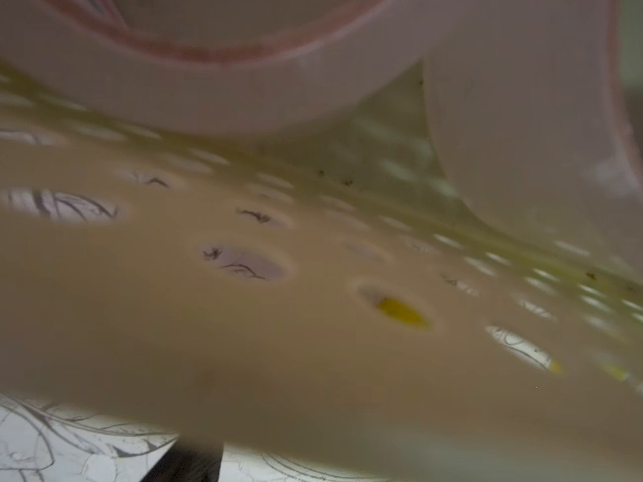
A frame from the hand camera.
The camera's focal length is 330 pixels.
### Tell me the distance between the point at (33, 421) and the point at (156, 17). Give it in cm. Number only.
12.0

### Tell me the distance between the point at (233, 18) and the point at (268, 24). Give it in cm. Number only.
0.9

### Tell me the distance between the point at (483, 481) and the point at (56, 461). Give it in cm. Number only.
13.1

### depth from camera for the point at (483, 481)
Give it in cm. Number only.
7.0

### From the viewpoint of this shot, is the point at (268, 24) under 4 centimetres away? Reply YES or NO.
NO

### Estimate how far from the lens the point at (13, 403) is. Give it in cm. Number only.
10.4

